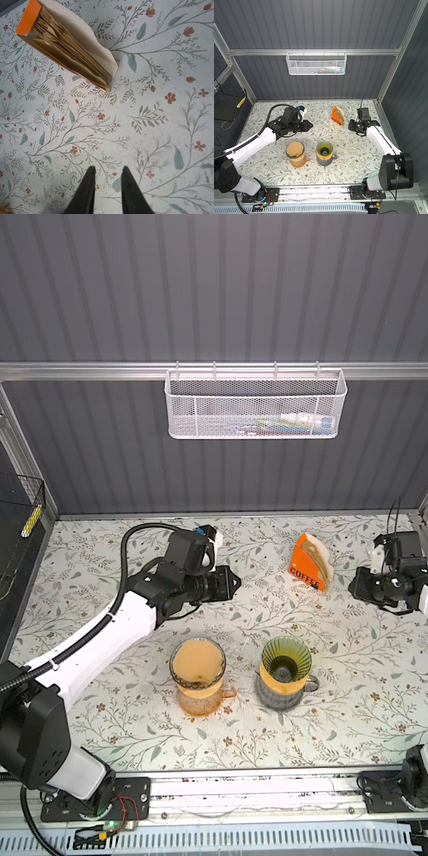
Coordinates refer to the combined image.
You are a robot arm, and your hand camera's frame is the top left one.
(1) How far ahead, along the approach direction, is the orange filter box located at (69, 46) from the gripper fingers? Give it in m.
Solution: about 0.129 m
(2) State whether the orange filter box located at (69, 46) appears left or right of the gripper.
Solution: left
